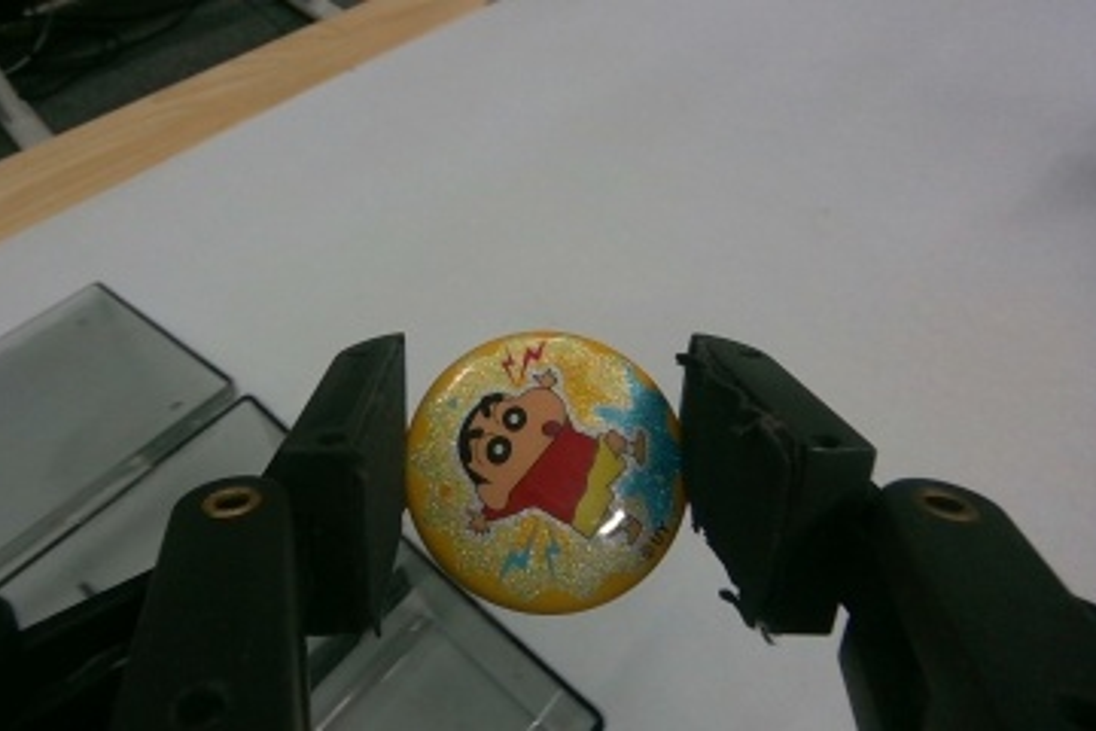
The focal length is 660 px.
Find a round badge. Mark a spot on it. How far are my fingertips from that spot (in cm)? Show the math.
Where the fingertips would meet: pixel (543, 377), depth ≈ 11.2 cm
Round badge: pixel (543, 449), depth ≈ 8.9 cm
Forward = object depth - fingertip depth = 8.9 - 11.2 = -2.3 cm
Right of the fingertips ≈ -0.2 cm
Down from the fingertips ≈ 0.9 cm
Distance = sqrt(forward^2 + right^2 + down^2) = sqrt((-2.3)^2 + (-0.2)^2 + 0.9^2) = 2.5 cm
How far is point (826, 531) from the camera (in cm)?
7.1
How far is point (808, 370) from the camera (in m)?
0.239
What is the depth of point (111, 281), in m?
0.273
